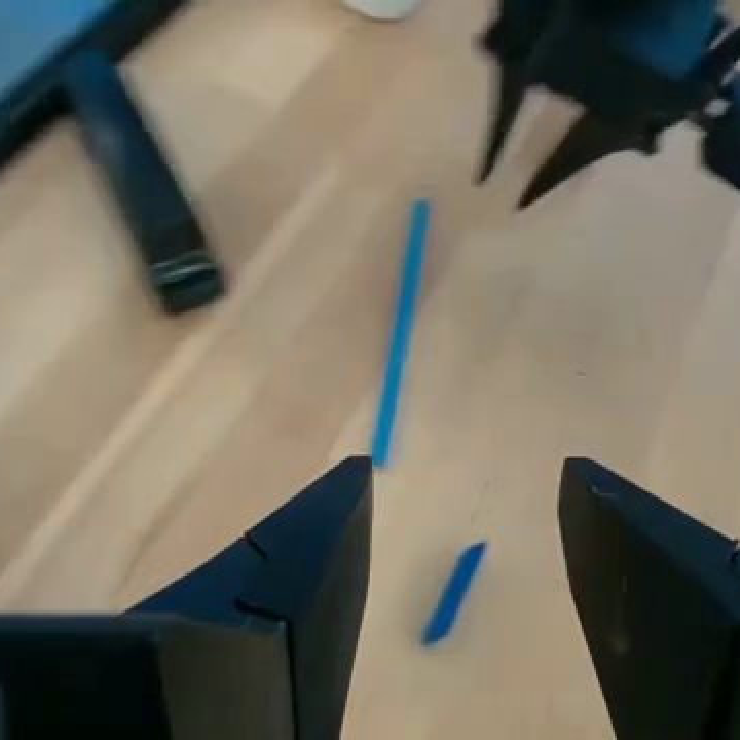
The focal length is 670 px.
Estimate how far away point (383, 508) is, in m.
0.313
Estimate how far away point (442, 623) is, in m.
0.289
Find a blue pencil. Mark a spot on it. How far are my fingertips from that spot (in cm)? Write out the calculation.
Where the fingertips would meet: pixel (472, 493), depth ≈ 11.0 cm
Blue pencil: pixel (471, 558), depth ≈ 30.1 cm
Ahead = object depth − fingertip depth = 30.1 − 11.0 = 19.1 cm
Right of the fingertips ≈ 1.7 cm
Down from the fingertips ≈ 6.3 cm
Total distance = √(ahead² + right² + down²) = √(19.1² + 1.7² + 6.3²) = 20.2 cm
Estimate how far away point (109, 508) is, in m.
0.299
